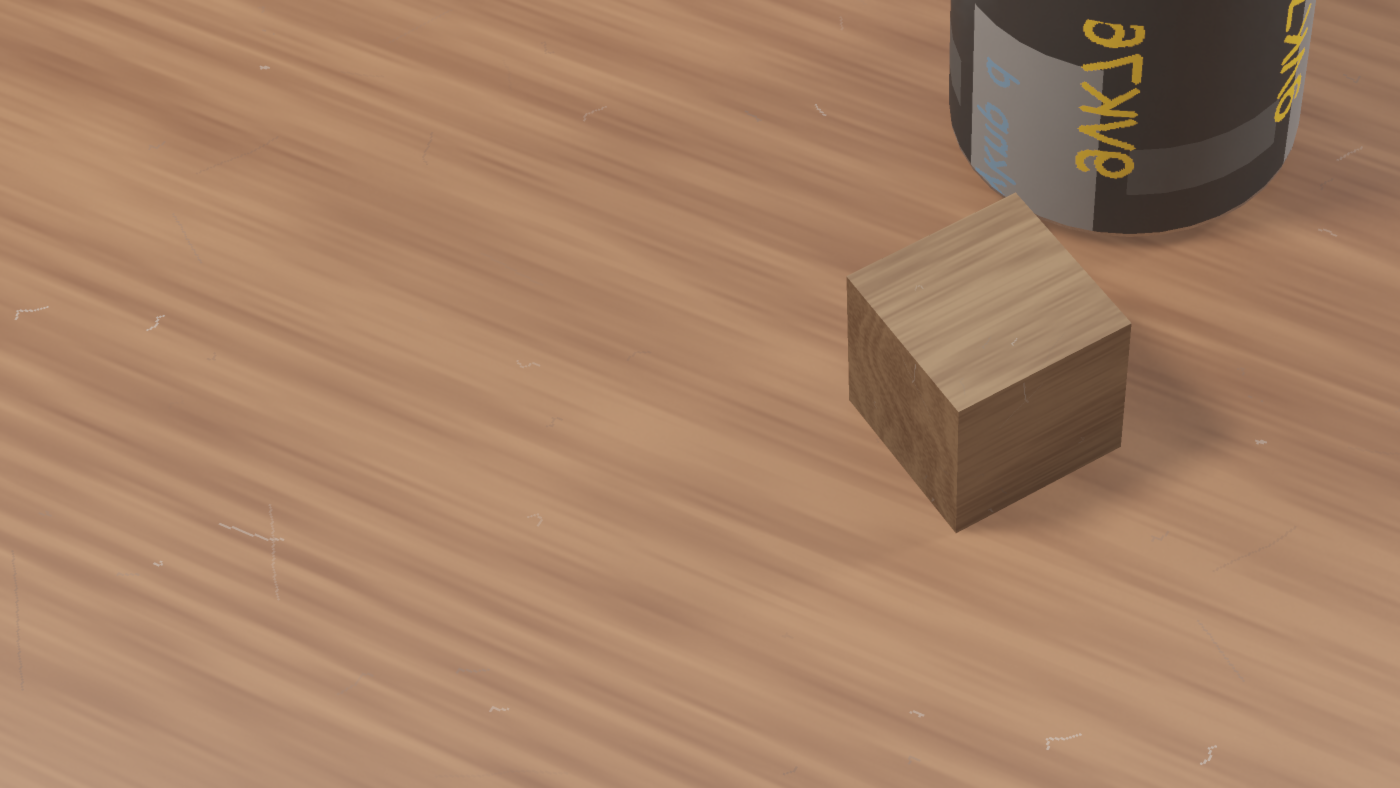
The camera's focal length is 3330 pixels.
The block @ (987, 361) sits 62.4 cm from the camera.
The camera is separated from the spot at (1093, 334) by 62.6 cm.
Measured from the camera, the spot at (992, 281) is 63.5 cm away.
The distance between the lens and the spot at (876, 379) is 64.9 cm.
